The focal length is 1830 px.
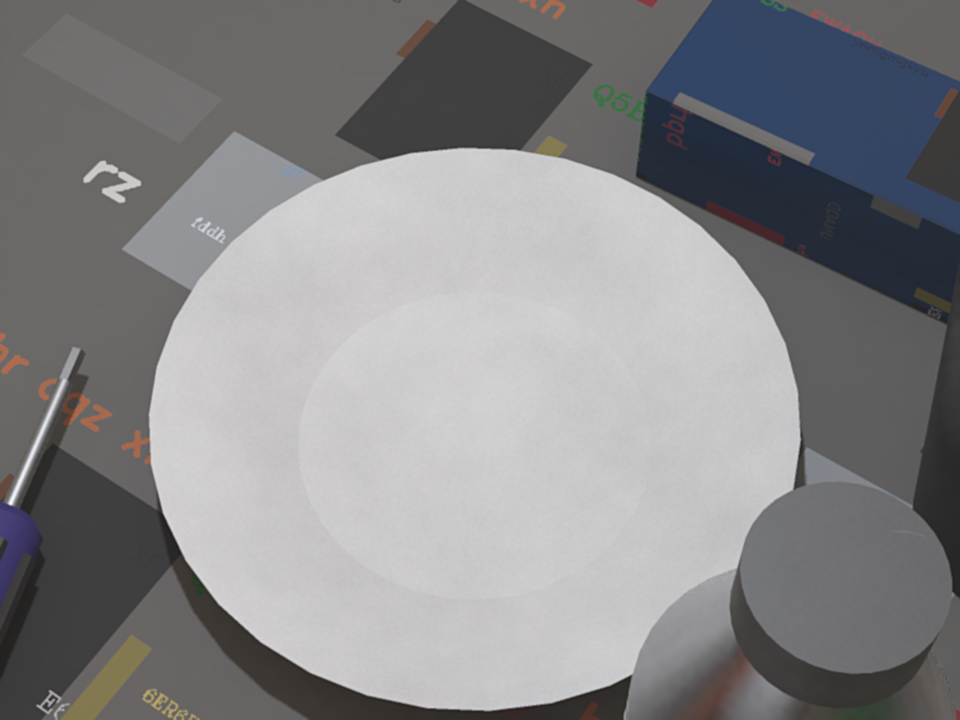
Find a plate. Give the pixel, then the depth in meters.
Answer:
(469, 425), 0.467 meters

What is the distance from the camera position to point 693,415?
46.3cm

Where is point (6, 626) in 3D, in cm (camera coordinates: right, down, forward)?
(-11.1, 6.2, 42.9)

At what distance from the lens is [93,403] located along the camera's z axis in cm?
47.5

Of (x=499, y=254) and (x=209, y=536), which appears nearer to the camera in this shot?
(x=209, y=536)

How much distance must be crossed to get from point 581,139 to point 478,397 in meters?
0.093

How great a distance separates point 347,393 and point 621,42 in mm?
145

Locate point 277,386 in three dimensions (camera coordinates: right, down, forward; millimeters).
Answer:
(-52, 7, 469)

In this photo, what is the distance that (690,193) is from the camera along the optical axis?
1.660 feet

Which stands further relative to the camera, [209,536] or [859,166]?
[859,166]

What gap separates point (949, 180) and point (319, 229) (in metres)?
0.163

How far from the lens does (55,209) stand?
509 mm

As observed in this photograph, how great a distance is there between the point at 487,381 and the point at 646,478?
49mm

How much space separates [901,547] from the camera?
263 mm

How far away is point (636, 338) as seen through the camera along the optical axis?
0.478 m

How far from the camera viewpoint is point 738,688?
276 millimetres

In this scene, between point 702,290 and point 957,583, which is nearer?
point 957,583

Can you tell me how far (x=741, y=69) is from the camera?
1.594 feet
